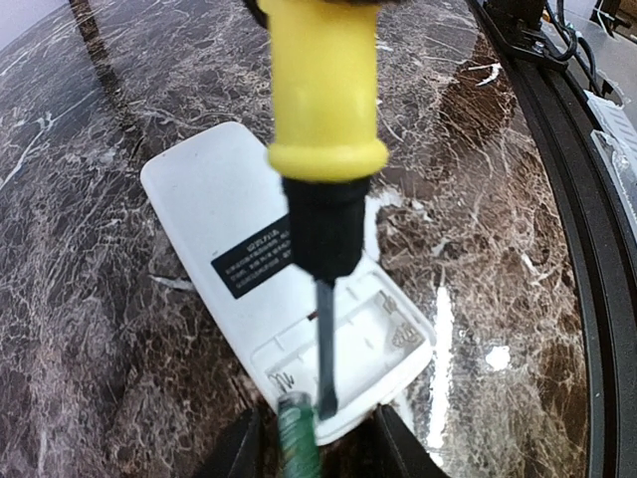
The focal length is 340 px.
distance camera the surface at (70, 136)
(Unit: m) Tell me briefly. The camera is 0.180 m from the surface at (70, 136).
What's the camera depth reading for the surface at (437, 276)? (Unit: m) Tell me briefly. The camera is 0.125 m from the surface at (437, 276).
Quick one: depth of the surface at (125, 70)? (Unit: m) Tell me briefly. It's about 0.223 m away.
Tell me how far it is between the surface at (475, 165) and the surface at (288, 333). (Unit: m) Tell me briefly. Around 0.126 m, point to point.
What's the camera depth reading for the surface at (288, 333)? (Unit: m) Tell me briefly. 0.098 m or so.
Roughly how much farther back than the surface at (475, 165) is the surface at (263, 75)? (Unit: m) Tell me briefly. Just about 0.045 m.
